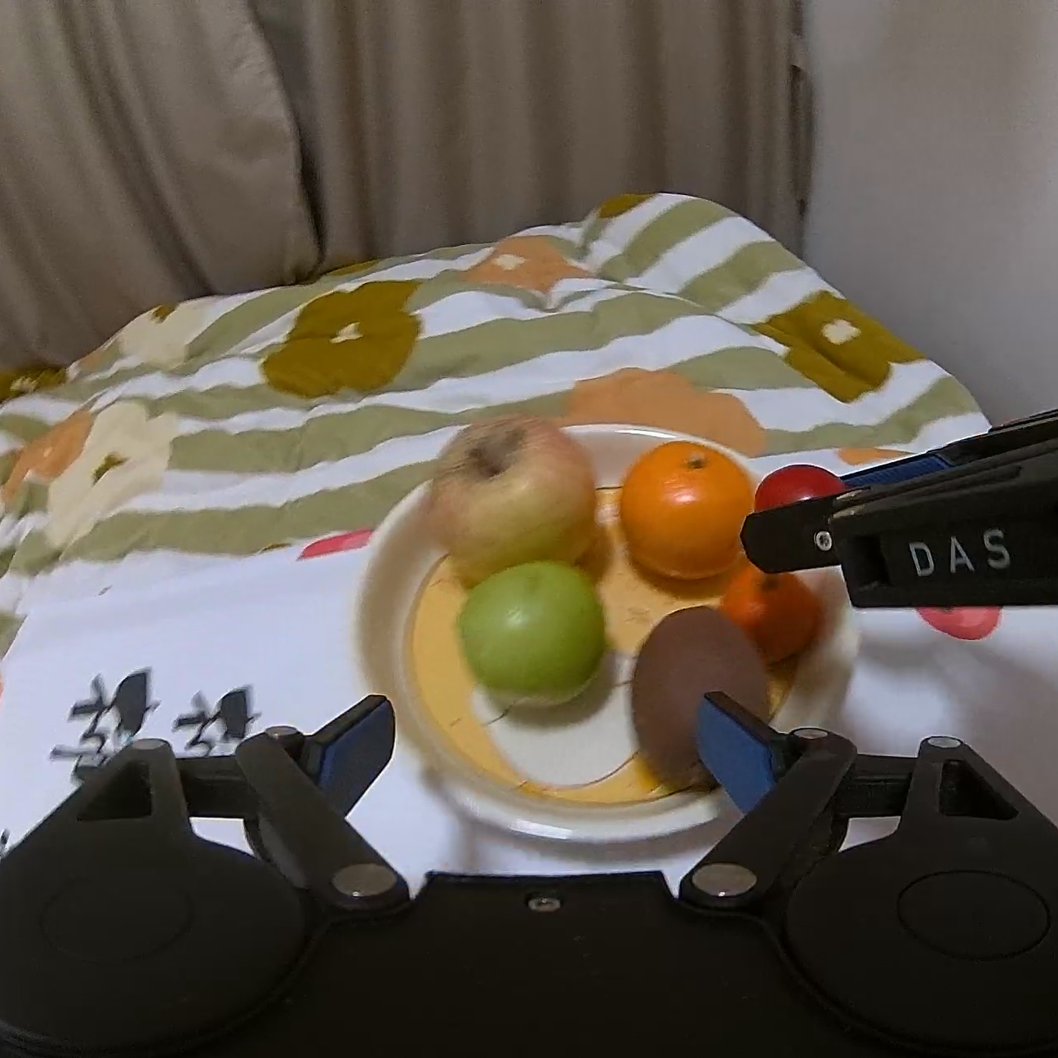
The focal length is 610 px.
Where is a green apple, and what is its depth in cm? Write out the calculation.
Position in the image: (533, 633)
Endpoints: (459, 647), (605, 625)
Size in pixels = √((605 - 459)² + (647 - 625)²) = 148 px
Actual size ≈ 5.1 cm
Distance from the camera = focal length × actual size / size in pixels = 610 × 5.1 / 148 = 21.0 cm
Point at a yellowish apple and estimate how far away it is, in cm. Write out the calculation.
Position in the image: (508, 495)
Endpoints: (430, 513), (594, 478)
Size in pixels = √((594 - 430)² + (513 - 478)²) = 168 px
Actual size ≈ 6.6 cm
Distance from the camera = focal length × actual size / size in pixels = 610 × 6.6 / 168 = 24.0 cm
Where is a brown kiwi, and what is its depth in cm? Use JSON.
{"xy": [688, 664], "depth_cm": 17.8}
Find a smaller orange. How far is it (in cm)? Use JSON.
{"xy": [773, 613], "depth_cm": 21.4}
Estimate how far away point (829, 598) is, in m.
0.219
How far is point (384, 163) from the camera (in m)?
0.969
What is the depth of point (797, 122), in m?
0.945
